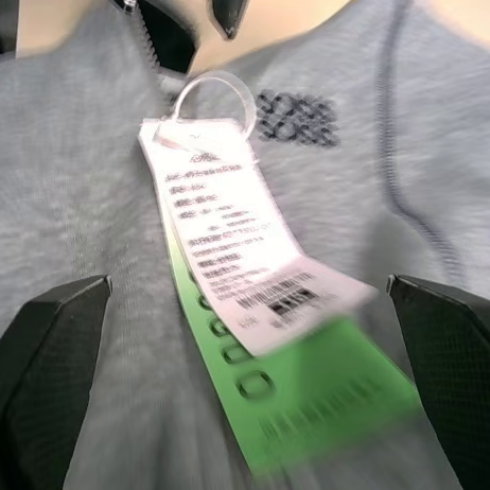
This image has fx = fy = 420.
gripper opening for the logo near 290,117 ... 35 millimetres
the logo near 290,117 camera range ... 179 millimetres
